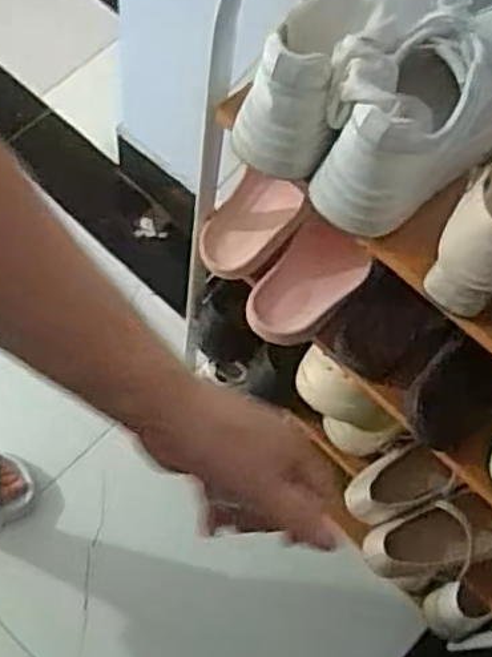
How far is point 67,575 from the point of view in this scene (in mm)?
1220

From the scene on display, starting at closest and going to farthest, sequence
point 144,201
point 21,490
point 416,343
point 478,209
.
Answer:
point 478,209
point 416,343
point 21,490
point 144,201

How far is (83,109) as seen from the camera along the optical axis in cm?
161.2

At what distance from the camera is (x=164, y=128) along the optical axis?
1593 mm

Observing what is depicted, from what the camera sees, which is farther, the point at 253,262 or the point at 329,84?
the point at 253,262

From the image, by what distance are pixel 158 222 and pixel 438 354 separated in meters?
0.790

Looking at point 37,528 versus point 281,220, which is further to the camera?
point 37,528

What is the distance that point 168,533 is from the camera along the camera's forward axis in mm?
1235

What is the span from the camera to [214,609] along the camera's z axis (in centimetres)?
157.9

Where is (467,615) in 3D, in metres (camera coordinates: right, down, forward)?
(0.325, 0.425, 1.128)

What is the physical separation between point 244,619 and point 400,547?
2.420ft

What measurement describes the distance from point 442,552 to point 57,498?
2.111 feet

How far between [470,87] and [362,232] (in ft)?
0.430

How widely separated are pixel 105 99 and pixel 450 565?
113.7 cm

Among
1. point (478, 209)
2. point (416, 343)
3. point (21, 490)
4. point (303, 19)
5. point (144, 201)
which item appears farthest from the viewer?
point (144, 201)

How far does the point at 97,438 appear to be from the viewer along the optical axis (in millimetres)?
1264

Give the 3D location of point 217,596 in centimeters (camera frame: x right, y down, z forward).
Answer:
(-6.1, 57.7, 158.9)

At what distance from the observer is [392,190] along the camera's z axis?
63.2cm

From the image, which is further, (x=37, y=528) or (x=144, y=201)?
(x=144, y=201)

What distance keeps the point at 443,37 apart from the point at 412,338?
307 mm

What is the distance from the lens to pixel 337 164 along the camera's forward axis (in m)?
0.645

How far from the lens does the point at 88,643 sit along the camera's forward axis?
1.191m

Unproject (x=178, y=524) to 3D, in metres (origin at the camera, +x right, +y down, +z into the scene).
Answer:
(-0.113, 0.329, 1.241)
